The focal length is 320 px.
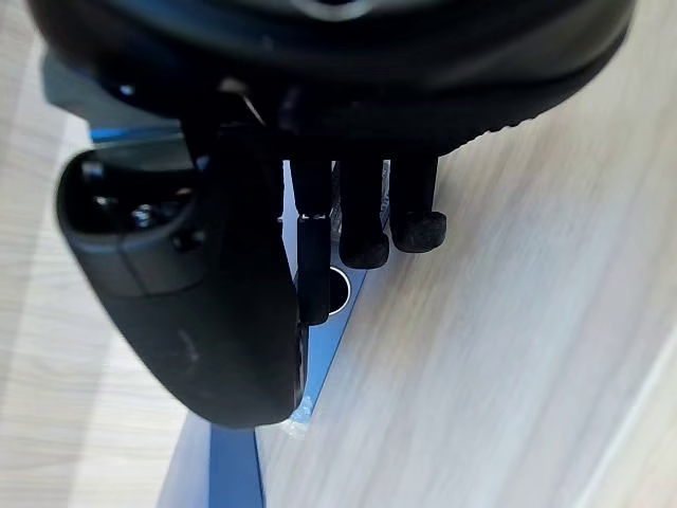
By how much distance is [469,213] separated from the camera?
0.099 m

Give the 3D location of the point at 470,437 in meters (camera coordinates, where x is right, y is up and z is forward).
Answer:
(0.034, -0.048, 0.086)

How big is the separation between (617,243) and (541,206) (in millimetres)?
19

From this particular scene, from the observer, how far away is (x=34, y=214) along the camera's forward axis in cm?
30.1

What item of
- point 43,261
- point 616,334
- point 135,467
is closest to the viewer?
point 616,334

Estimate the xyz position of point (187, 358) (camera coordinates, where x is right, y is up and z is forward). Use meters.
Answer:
(-0.026, -0.017, 0.054)

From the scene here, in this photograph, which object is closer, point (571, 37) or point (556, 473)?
point (571, 37)

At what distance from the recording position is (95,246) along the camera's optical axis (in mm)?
41

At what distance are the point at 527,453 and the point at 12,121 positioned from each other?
43.2cm

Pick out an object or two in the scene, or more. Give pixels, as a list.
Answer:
- folder [236, 470]

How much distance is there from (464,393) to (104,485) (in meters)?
0.478

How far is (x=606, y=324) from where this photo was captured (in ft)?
0.221

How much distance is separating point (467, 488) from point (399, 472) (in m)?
0.024

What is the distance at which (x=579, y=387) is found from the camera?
0.226 feet

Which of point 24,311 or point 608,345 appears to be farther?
point 24,311

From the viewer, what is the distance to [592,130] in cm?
7.6

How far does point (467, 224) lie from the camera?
3.90 inches

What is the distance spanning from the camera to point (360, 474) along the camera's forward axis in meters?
0.114
